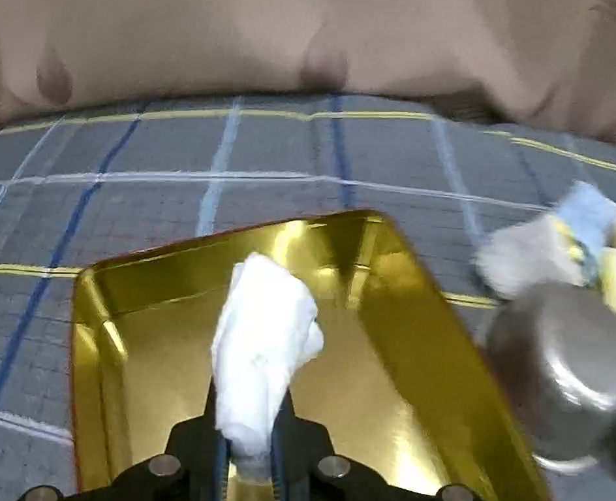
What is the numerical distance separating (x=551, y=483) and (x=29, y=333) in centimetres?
32.1

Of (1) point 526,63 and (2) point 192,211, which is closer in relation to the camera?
(2) point 192,211

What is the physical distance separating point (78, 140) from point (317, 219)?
283 millimetres

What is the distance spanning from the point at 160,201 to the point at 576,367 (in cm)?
29.8

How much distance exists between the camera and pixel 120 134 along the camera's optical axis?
0.354 m

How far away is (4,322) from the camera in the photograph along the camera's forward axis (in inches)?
7.88

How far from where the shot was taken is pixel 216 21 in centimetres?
33.2

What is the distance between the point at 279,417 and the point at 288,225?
13.6 centimetres

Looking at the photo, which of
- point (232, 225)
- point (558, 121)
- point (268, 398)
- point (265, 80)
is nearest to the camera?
point (268, 398)

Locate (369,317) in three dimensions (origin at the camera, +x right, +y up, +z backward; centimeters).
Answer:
(3.6, -3.8, -22.9)

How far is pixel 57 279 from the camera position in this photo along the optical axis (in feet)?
0.751

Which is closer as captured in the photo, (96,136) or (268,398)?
(268,398)

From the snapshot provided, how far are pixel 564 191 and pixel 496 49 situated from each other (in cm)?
16.4

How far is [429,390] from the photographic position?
0.189 m

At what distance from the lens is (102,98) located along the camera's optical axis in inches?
14.80

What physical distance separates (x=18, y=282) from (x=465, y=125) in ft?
1.452

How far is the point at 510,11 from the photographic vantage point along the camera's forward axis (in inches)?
13.00

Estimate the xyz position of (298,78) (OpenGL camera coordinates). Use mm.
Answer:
(-5, 177, -386)

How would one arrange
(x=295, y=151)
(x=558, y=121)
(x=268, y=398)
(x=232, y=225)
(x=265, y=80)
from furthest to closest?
(x=558, y=121) → (x=265, y=80) → (x=295, y=151) → (x=232, y=225) → (x=268, y=398)

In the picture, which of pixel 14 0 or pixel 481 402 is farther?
pixel 14 0

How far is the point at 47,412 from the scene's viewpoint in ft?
0.547

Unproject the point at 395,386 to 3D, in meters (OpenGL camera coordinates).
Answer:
(0.048, -0.071, -0.202)

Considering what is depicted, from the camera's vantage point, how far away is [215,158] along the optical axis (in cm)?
32.9
